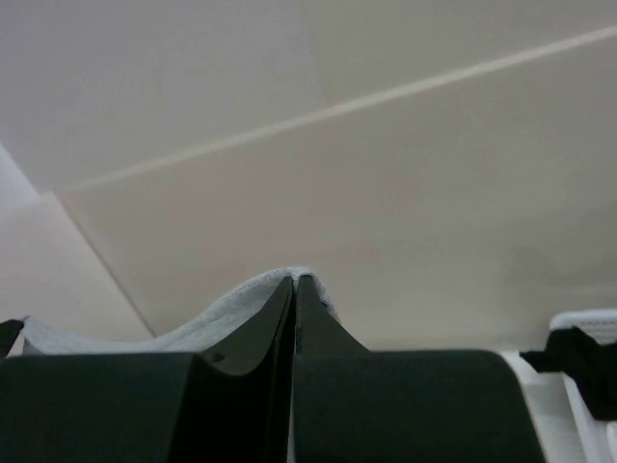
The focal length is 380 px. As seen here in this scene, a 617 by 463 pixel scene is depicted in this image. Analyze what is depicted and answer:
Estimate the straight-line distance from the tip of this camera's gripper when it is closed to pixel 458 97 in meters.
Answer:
0.497

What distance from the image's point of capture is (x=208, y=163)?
715 mm

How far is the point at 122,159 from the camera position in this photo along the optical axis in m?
0.764

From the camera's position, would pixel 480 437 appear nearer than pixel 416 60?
Yes

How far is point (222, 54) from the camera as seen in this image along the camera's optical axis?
598mm

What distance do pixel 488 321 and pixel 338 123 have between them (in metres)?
0.491

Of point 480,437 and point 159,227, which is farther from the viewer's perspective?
point 159,227

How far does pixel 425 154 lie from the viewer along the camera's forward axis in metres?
0.598

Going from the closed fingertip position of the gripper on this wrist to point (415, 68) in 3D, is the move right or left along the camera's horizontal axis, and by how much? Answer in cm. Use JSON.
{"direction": "right", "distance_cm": 15.4}

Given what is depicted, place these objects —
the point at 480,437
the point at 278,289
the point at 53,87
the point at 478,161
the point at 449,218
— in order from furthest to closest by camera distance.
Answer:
the point at 53,87 → the point at 449,218 → the point at 478,161 → the point at 278,289 → the point at 480,437

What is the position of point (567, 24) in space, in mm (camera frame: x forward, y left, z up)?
(464, -318, 260)

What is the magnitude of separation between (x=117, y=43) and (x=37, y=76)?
0.672 feet

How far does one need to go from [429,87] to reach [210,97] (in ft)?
1.169

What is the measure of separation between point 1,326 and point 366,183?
1.707ft

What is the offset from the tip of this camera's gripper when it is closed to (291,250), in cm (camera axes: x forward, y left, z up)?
(62.7, 3.3, -1.2)

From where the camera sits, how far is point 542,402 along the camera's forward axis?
0.651 metres

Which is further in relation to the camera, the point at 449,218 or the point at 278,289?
the point at 449,218

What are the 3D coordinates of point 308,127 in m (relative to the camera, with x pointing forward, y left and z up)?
(0.625, 0.002, 0.177)

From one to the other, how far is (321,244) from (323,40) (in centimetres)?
36.1

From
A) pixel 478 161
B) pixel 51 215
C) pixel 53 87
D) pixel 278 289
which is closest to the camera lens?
pixel 278 289

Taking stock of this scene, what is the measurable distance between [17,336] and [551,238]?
2.420ft

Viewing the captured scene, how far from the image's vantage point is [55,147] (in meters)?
0.791

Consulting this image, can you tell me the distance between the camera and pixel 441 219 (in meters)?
0.654

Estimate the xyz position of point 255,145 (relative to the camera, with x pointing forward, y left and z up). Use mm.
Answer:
(667, 95, 158)

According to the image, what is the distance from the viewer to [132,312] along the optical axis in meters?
1.033

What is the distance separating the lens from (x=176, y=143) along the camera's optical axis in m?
0.709

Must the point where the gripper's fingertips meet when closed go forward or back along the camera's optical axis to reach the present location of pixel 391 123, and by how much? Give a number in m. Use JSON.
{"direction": "forward", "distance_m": 0.436}
